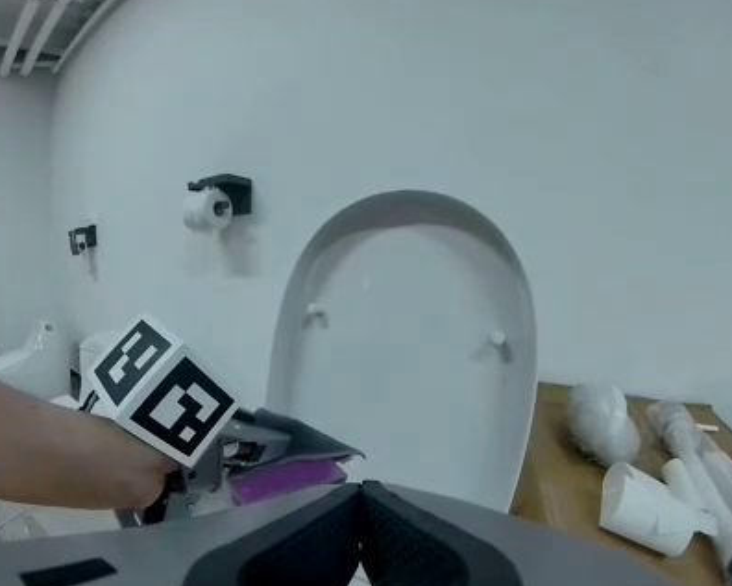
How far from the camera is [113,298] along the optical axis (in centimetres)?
111.5

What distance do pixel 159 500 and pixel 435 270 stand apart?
36.8 centimetres

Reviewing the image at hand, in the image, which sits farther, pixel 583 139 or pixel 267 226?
pixel 267 226

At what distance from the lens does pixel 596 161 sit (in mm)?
471

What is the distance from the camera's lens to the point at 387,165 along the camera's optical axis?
24.39 inches

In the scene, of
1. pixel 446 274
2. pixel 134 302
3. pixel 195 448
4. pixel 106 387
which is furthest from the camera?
pixel 134 302

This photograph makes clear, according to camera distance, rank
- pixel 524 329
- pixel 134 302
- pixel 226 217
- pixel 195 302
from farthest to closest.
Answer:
pixel 134 302
pixel 195 302
pixel 226 217
pixel 524 329

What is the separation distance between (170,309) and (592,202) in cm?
130.8

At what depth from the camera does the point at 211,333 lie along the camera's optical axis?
878 mm

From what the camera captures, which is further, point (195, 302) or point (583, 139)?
point (195, 302)

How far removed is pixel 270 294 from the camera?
0.77 metres

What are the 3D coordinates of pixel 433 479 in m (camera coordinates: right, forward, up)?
(0.095, 0.322, -0.252)

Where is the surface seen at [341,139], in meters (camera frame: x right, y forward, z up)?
(-0.057, 0.647, 0.369)

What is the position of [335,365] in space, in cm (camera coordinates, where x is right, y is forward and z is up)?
(-4.5, 40.1, -10.6)

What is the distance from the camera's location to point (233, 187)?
2.346ft

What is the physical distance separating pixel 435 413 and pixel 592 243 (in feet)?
1.60

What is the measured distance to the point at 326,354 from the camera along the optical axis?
1.341 ft

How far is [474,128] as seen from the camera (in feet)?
1.80

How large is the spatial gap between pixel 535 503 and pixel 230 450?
35.2 cm

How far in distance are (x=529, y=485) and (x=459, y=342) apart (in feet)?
0.73

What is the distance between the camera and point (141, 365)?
141mm

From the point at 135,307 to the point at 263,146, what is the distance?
0.93 m

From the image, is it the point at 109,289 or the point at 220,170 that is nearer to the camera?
the point at 220,170
